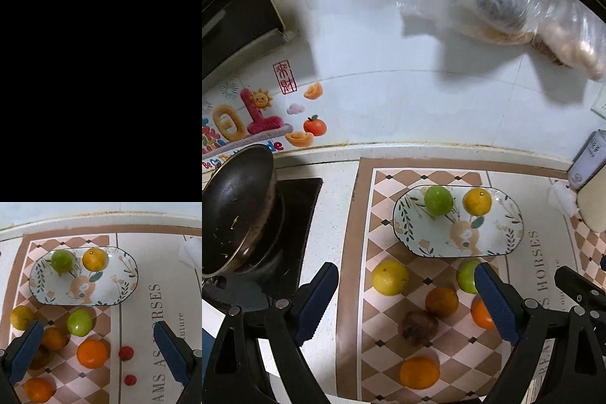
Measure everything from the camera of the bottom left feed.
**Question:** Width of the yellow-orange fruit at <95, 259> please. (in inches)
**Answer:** roughly 2.4 inches

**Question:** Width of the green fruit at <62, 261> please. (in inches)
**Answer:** roughly 2.2 inches

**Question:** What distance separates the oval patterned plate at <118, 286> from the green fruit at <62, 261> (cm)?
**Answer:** roughly 14.9 centimetres

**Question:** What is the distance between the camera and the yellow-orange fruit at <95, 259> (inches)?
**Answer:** roughly 13.2 inches

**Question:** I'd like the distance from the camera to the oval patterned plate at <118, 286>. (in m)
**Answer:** roughly 0.353 metres

